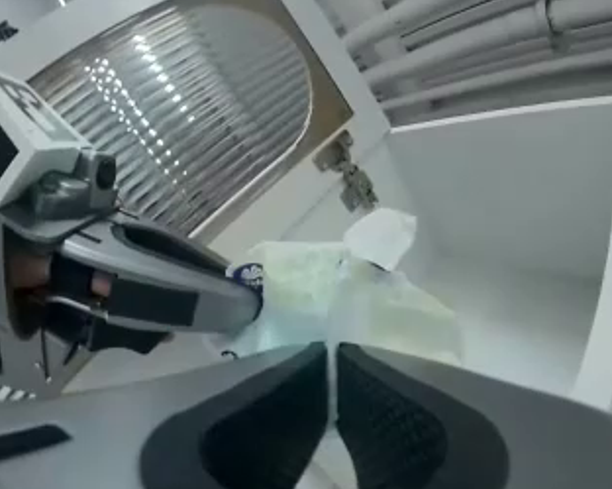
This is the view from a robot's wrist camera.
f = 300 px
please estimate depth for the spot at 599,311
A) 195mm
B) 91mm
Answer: B
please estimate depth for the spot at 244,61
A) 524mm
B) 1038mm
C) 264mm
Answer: C
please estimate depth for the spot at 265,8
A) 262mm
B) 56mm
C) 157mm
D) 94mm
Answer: A
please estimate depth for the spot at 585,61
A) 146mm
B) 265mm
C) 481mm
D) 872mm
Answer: C
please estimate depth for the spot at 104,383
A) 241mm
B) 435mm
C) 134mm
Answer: A
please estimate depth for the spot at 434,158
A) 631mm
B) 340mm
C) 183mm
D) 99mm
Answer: B
